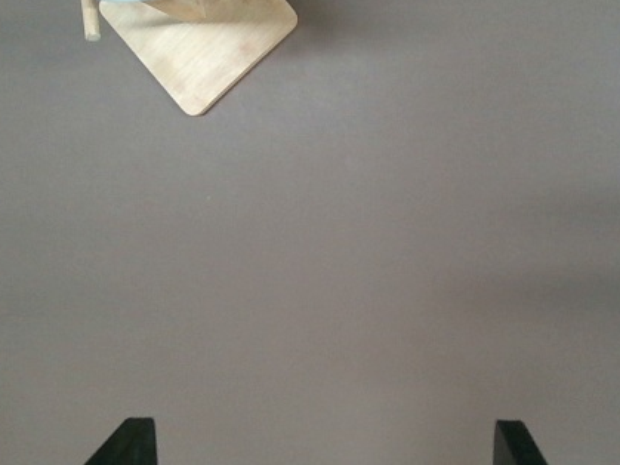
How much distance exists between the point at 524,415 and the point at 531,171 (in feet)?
0.906

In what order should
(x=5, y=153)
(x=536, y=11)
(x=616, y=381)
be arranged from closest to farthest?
1. (x=536, y=11)
2. (x=616, y=381)
3. (x=5, y=153)

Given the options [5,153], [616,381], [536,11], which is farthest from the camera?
[5,153]

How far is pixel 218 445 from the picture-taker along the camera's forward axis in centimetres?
70.9

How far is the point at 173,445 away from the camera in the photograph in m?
0.721

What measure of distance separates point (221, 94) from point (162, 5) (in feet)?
0.359

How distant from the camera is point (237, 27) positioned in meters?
0.615

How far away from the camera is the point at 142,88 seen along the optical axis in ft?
2.147

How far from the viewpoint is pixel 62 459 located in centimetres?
75.5

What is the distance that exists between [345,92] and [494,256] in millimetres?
239

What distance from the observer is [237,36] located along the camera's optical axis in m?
0.617

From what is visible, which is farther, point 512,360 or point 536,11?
point 512,360

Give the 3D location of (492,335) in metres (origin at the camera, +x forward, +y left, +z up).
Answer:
(0.622, -0.203, -0.115)

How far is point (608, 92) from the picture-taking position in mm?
559

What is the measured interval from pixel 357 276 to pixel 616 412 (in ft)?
1.075

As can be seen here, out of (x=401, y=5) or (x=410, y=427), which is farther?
(x=410, y=427)

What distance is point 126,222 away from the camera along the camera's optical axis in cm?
68.4

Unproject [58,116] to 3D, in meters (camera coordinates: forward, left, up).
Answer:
(0.679, 0.285, 0.132)

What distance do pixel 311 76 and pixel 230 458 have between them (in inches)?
18.24

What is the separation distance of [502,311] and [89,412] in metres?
0.518

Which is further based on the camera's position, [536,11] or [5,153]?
[5,153]

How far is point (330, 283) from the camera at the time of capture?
0.649m

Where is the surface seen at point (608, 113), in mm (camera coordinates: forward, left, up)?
(562, -307, 123)
